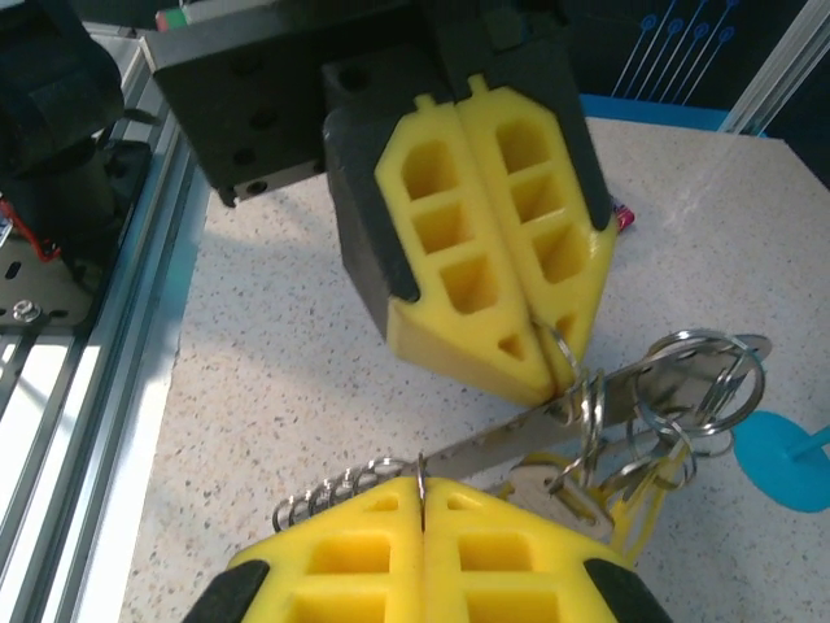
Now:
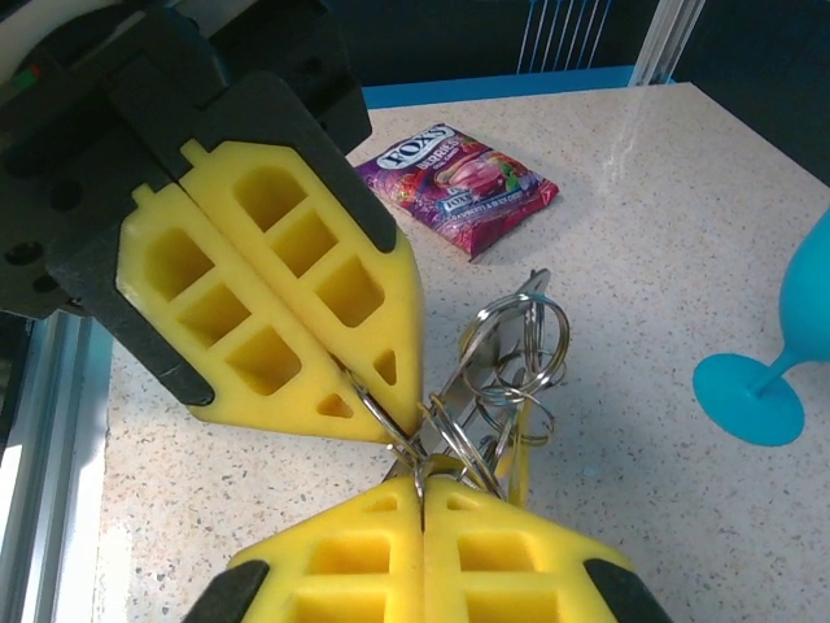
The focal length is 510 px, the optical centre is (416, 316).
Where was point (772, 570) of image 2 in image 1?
out of view
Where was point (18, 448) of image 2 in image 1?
[96, 350]
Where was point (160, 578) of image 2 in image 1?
[206, 495]
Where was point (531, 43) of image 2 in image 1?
[632, 69]
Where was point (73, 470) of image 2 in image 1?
[137, 382]
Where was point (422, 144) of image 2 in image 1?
hidden
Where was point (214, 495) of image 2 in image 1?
[265, 432]
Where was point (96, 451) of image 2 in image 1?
[164, 367]
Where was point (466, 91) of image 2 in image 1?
hidden
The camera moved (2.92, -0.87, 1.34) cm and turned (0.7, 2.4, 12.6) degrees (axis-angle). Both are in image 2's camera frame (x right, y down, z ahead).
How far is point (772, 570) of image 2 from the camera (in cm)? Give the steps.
Match in image 1: out of view, so can't triangulate
Depth ≈ 28.3 cm
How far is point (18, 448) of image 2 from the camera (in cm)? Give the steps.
Match in image 1: (96, 350)
Lens distortion: small
Without the rotation = (96, 350) rotated by (-0.7, -2.4, -12.6) degrees = (81, 431)
Parallax in x = 81 - 18 = 63 px
Pixels from centre = 81 - 416 = -335 px
Depth = (focal length * move right - pixels from centre * move ahead) / parallax = (510 * 2.92 - (-335) * 1.34) / 63 = (1489.2 - (-448.9)) / 63 = 1938.1 / 63 = 30.8 cm
